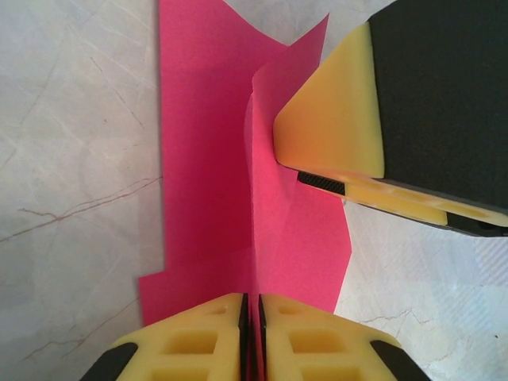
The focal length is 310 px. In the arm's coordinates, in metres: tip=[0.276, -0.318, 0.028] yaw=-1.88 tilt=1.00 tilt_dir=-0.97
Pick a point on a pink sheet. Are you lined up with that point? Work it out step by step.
Pink sheet: at (248, 229)
Where the gripper would land if lowered vertically: (227, 307)
Gap right in the picture ~ 0.006 m
Gap up in the picture ~ 0.026 m
Picture right, in the arm's axes = (cos(yaw), sin(yaw)) = (cos(-1.88), sin(-1.88)) = (-0.304, -0.953)
Picture up, in the arm's axes = (-sin(yaw), cos(yaw)) = (0.953, -0.304)
Move = gap right * picture right + gap up * picture up = 0.006 * (-0.304, -0.953) + 0.026 * (0.953, -0.304) = (0.023, -0.014) m
Target = tip + move = (0.276, -0.318) + (0.023, -0.014) = (0.299, -0.332) m
Length of the move = sqrt(0.023**2 + (-0.014)**2) = 0.027 m
Lined up (within 0.02 m)? 0.027 >= 0.02, so no
